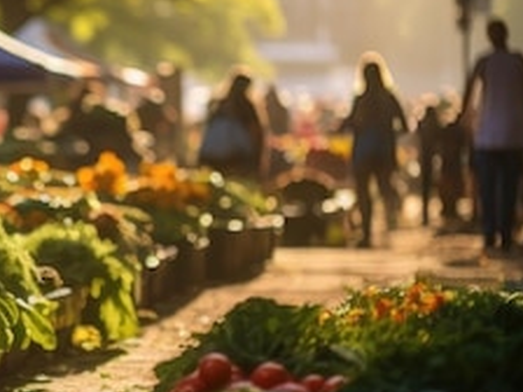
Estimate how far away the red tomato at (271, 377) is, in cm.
932.0
